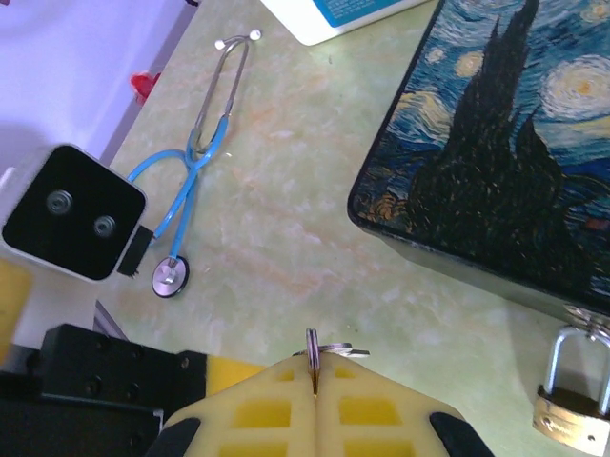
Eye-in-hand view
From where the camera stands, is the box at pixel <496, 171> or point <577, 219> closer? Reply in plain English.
Comparing how far the box at pixel <496, 171> and point <577, 219> are from the camera, the nearer is point <577, 219>.
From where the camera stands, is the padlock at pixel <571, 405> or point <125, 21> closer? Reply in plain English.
Comparing how far the padlock at pixel <571, 405> and point <125, 21> are from the camera, the nearer is the padlock at pixel <571, 405>.
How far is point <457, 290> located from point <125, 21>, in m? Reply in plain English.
Measured point to point, point <457, 290> and point <125, 21> are 0.615 m apart.
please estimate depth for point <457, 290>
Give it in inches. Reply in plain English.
Point <457, 290> appears at a camera distance of 9.5 in.
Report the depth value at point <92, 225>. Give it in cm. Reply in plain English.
The camera is separated from point <92, 225> by 14.0 cm.
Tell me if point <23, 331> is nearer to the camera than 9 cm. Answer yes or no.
No.
